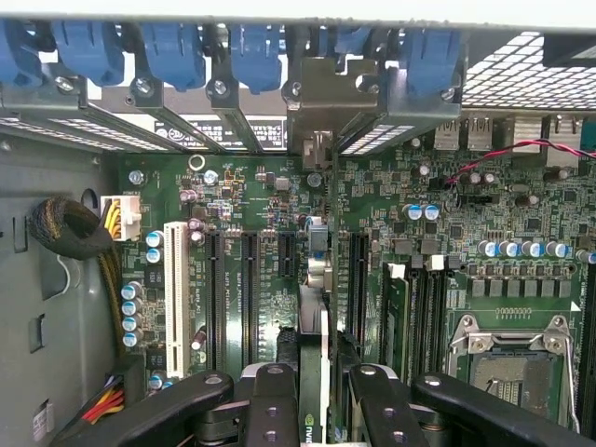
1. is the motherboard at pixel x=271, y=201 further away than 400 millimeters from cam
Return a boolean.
false
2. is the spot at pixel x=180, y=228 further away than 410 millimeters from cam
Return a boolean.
false
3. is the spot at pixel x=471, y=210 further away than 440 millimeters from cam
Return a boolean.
false
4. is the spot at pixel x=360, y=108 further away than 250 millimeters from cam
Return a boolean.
false
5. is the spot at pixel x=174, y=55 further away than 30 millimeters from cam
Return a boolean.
true
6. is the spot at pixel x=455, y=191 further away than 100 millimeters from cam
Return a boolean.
true
